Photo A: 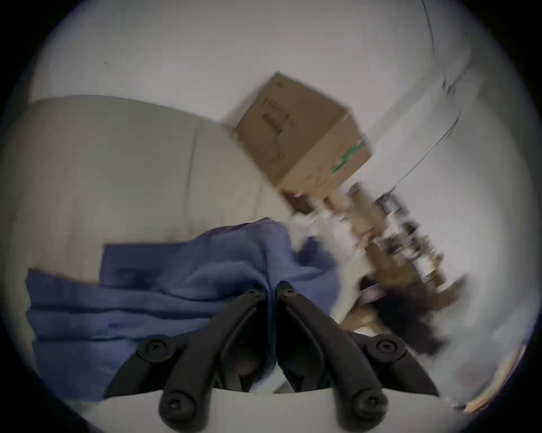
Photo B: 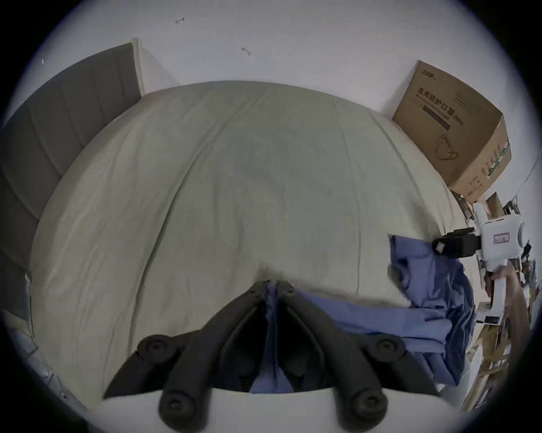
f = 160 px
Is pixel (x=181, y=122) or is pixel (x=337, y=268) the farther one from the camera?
pixel (x=181, y=122)

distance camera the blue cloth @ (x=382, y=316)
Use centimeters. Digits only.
14.0

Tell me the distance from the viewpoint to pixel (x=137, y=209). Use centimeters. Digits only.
17.7

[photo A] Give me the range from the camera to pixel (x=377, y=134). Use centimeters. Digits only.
150.2

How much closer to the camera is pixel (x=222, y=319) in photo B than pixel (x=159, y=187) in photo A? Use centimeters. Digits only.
25.8

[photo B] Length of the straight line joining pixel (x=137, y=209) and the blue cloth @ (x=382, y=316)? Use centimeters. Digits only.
35.3

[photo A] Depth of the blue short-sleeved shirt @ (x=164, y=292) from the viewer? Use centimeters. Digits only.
17.9

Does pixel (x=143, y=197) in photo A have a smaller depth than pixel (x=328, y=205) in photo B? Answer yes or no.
No

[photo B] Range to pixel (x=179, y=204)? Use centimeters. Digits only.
19.1

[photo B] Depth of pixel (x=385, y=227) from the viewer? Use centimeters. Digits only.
21.6

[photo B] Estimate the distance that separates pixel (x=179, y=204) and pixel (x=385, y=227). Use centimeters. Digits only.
30.7

